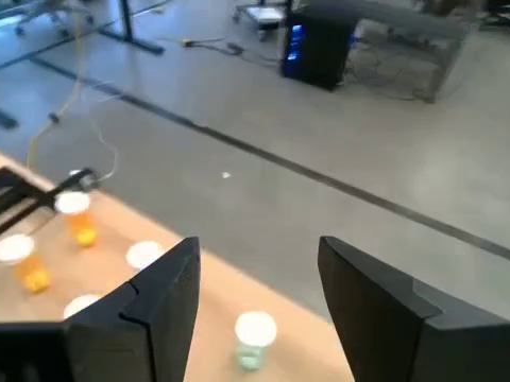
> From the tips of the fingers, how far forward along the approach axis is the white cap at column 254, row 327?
I'd say 105 millimeters.
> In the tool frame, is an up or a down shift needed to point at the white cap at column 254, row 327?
It's down.
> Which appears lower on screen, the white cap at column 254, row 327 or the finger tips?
The white cap at column 254, row 327 is lower in the image.
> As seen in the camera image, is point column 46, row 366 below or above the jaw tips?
In the camera image, point column 46, row 366 is below the jaw tips.
